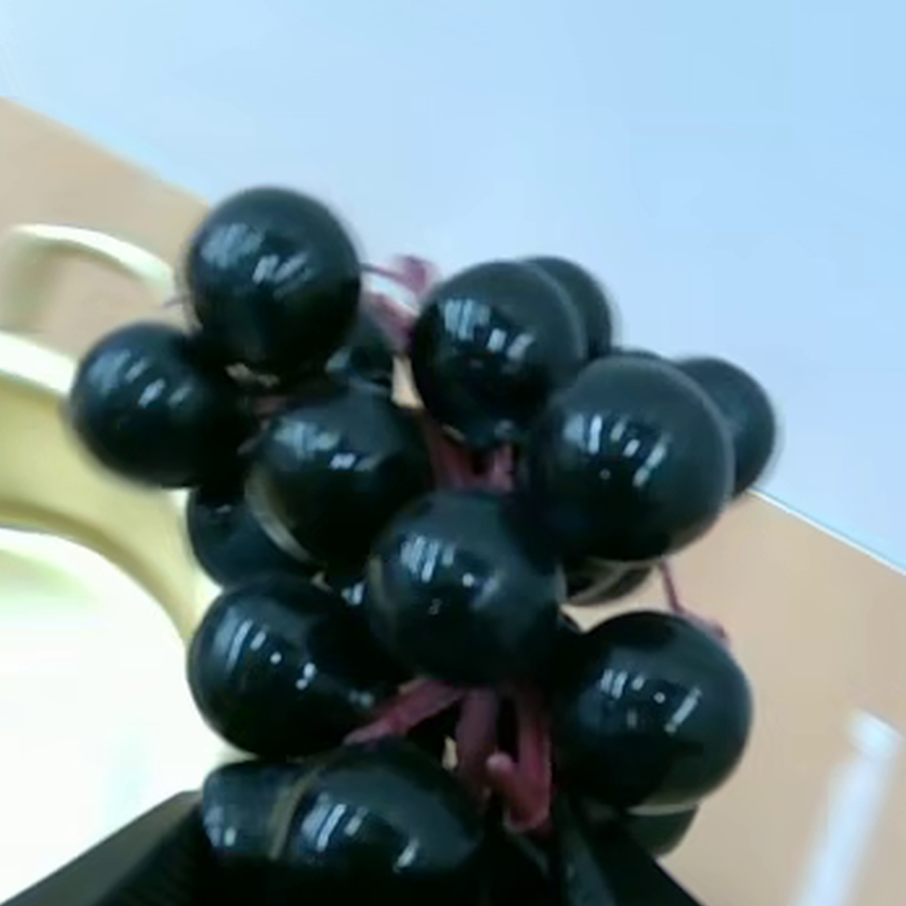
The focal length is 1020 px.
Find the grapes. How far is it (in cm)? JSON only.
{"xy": [443, 553], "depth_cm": 9.9}
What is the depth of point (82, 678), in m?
0.21
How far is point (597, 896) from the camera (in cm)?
8.8
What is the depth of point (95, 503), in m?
0.23
